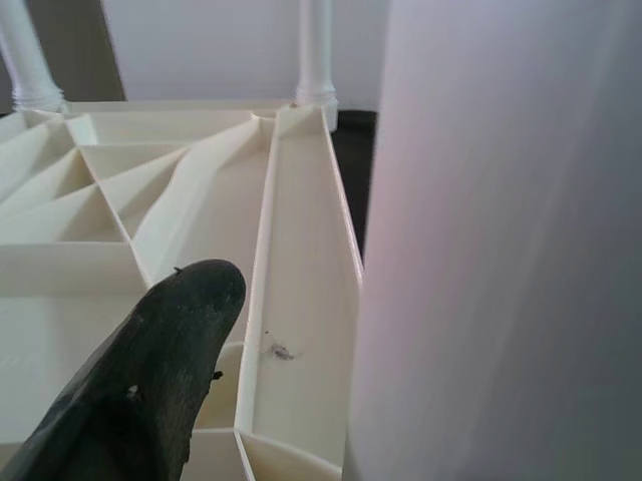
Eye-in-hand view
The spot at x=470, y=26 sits 88mm from the camera.
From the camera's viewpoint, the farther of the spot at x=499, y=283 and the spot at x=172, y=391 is the spot at x=499, y=283.
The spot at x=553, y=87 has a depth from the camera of 74mm.
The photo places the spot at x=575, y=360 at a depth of 85mm.
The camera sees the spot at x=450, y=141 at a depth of 71mm.
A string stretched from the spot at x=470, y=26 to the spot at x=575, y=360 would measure 75mm.
